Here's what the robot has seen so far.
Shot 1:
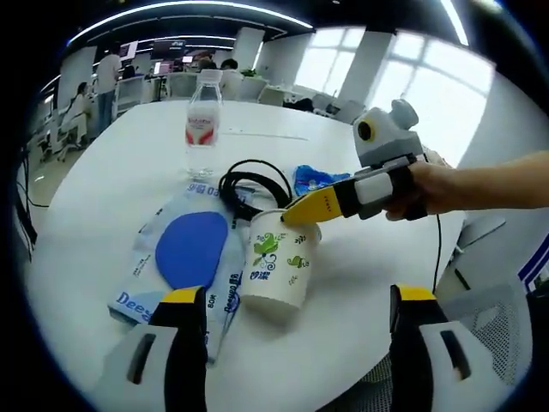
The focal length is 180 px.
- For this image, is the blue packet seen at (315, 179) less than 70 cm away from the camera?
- yes
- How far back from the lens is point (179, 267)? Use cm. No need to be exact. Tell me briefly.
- The distance between the lens and point (179, 267) is 15 cm.
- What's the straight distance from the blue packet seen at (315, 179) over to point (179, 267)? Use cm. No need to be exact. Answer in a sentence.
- The blue packet seen at (315, 179) and point (179, 267) sit about 27 cm from each other.
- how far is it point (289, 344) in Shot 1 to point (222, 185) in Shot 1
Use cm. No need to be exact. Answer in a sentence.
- A string stretched from point (289, 344) in Shot 1 to point (222, 185) in Shot 1 would measure 22 cm.
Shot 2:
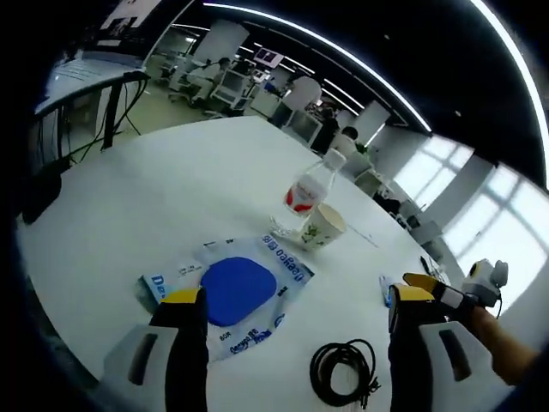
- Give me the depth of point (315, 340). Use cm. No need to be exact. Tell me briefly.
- The camera is separated from point (315, 340) by 21 cm.
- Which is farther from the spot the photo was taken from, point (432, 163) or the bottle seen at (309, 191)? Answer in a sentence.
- Of point (432, 163) and the bottle seen at (309, 191), the more distant from the viewpoint is point (432, 163).
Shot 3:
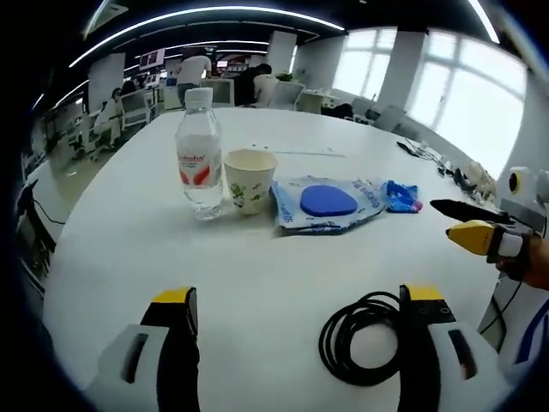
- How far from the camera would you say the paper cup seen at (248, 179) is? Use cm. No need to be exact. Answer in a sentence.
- Relative to the camera, the paper cup seen at (248, 179) sits at a depth of 22 cm.
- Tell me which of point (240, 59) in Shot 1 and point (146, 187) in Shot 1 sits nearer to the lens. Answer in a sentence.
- From the camera's viewpoint, the closer of point (240, 59) in Shot 1 and point (146, 187) in Shot 1 is point (146, 187) in Shot 1.
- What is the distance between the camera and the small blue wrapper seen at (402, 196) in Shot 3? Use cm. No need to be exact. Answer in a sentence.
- The depth of the small blue wrapper seen at (402, 196) in Shot 3 is 38 cm.
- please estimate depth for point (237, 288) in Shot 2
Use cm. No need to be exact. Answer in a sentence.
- The range from the camera to point (237, 288) in Shot 2 is 19 cm.
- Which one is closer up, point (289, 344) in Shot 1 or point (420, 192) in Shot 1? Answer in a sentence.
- Between point (420, 192) in Shot 1 and point (289, 344) in Shot 1, the nearer to the camera turns out to be point (289, 344) in Shot 1.
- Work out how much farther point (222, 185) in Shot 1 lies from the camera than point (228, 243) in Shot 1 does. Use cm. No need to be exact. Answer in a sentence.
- The additional distance from the camera to point (222, 185) in Shot 1, beyond point (228, 243) in Shot 1, is 5 cm.
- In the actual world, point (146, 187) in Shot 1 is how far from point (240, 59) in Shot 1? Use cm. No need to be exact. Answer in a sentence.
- Measured in 3D, the distance from point (146, 187) in Shot 1 to point (240, 59) in Shot 1 is 597 cm.
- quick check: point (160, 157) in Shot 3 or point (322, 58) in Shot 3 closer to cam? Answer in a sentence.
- Comparing how far point (160, 157) in Shot 3 and point (322, 58) in Shot 3 are from the camera, the nearer is point (160, 157) in Shot 3.
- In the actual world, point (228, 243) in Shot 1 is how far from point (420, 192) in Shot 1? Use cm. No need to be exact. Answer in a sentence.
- The segment joining point (228, 243) in Shot 1 and point (420, 192) in Shot 1 has a length of 23 cm.
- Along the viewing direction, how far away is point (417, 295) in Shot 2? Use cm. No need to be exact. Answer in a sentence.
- From where the picture was taken, point (417, 295) in Shot 2 is about 8 cm away.
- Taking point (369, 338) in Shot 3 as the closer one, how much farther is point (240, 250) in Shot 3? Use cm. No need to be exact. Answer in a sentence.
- The depth offset of point (240, 250) in Shot 3 relative to point (369, 338) in Shot 3 is 6 cm.
